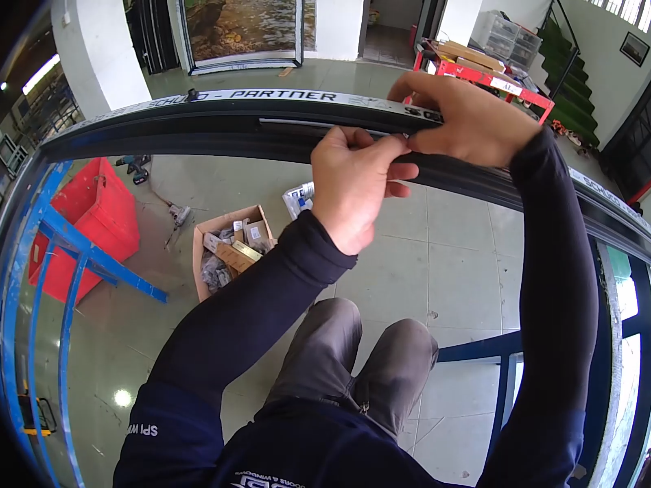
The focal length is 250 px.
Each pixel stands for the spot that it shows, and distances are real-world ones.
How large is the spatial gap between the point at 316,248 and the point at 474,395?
1027mm

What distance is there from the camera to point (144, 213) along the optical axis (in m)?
1.209

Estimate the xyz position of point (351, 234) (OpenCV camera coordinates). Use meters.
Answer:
(0.020, -0.007, 0.196)

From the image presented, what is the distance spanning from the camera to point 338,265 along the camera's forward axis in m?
0.202

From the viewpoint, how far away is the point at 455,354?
0.573 metres

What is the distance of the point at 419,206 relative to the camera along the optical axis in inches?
47.92

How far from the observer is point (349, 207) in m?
0.188

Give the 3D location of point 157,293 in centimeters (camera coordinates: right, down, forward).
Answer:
(-74.3, 21.2, 90.1)

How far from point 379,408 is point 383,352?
152 mm

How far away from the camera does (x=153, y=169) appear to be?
138.7 cm

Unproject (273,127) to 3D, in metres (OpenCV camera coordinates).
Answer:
(-0.063, -0.135, 0.267)

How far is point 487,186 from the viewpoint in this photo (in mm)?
252

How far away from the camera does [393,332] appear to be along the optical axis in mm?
633

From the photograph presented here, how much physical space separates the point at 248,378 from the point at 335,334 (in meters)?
0.485

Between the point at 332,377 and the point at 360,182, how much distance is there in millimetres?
501

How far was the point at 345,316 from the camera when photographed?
26.64 inches
